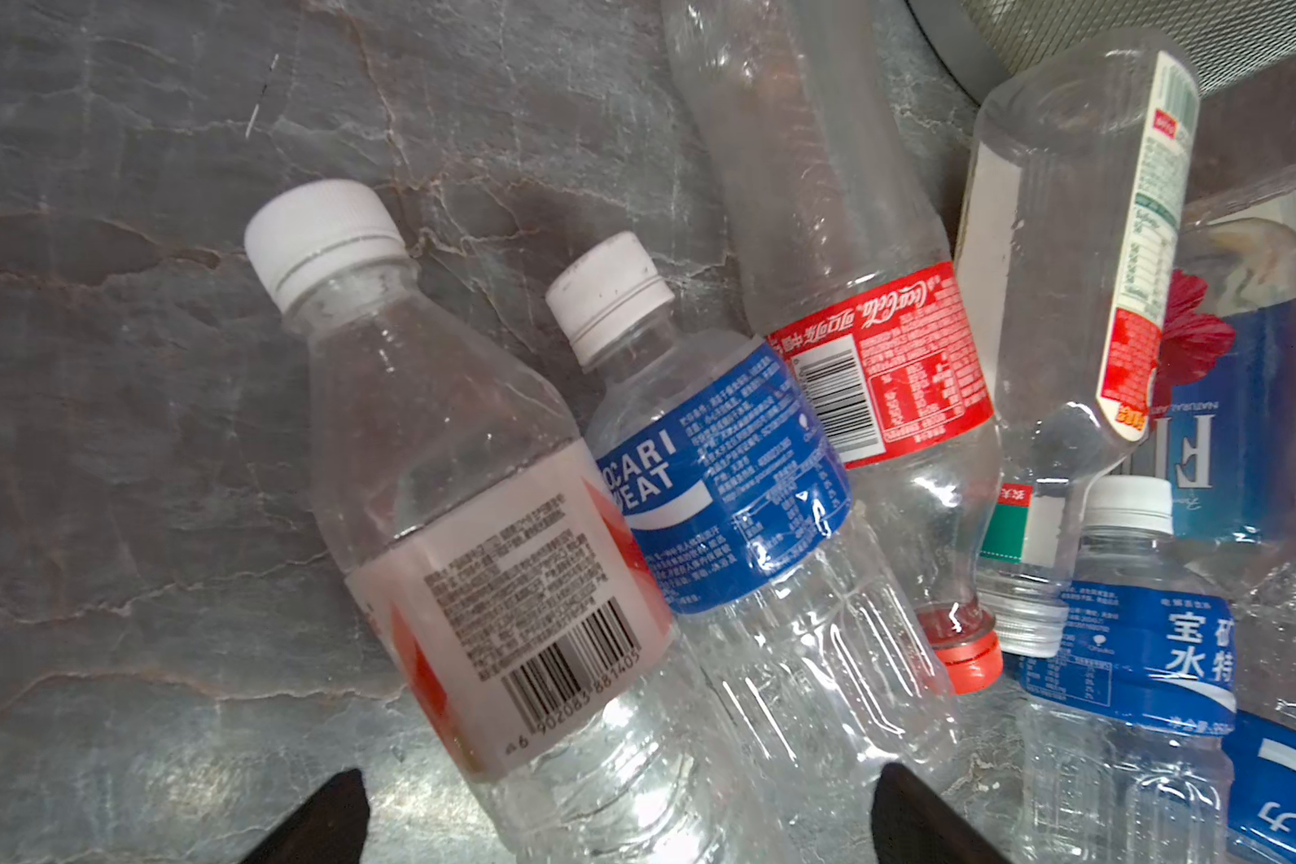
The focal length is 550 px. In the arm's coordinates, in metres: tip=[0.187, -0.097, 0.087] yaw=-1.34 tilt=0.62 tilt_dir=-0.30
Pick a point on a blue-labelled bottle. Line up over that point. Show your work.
Blue-labelled bottle: at (1127, 717)
Where the gripper would land: (579, 753)
Error right in the picture ≈ 0.214 m
Error up in the picture ≈ -0.022 m (as if seen from straight overhead; perspective puts the point's pixel above the landing spot)
Picture right, in the arm's axes = (cos(yaw), sin(yaw)) = (cos(-1.34), sin(-1.34)) = (0.229, -0.973)
Picture up, in the arm's axes = (-sin(yaw), cos(yaw)) = (0.973, 0.229)
Move = error right · picture right + error up · picture up = 0.214 · (0.229, -0.973) + (-0.022) · (0.973, 0.229) = (0.028, -0.213) m
Target = tip + move = (0.187, -0.097) + (0.028, -0.213) = (0.215, -0.310) m
Length of the move = √(0.028² + (-0.213)²) = 0.215 m
Lined up before the move (within 0.02 m)? 0.215 ≥ 0.02, so no
